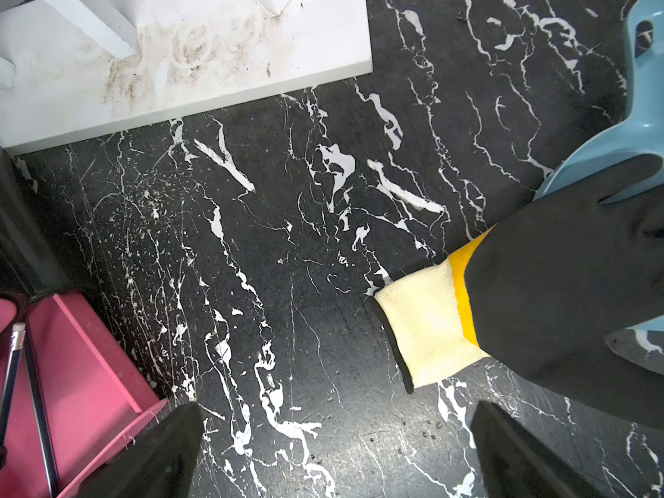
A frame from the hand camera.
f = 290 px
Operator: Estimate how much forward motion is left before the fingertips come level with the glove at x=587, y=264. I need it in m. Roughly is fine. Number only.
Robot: 0.10
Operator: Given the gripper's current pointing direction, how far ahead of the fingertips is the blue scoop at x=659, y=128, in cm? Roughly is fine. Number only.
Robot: 14
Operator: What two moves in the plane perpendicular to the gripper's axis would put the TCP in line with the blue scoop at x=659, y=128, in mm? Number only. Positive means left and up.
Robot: [-210, 71]
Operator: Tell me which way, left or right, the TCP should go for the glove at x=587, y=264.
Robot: right
